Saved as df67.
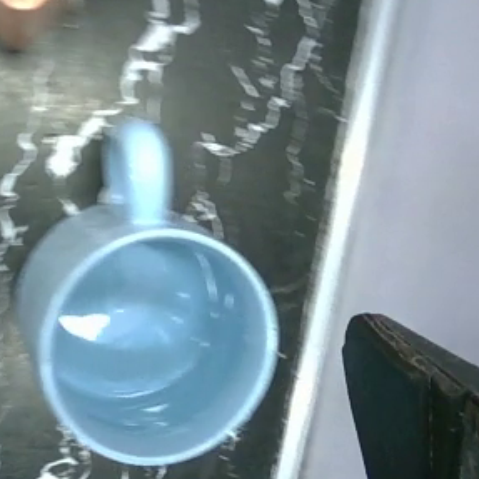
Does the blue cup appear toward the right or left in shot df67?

Left

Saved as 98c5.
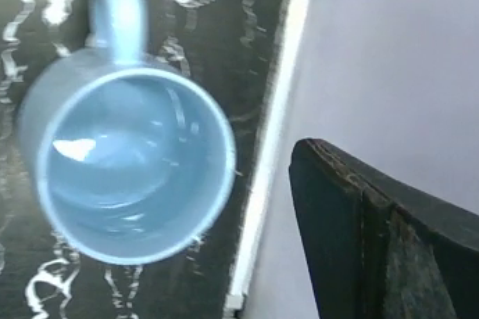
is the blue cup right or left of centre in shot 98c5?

Left

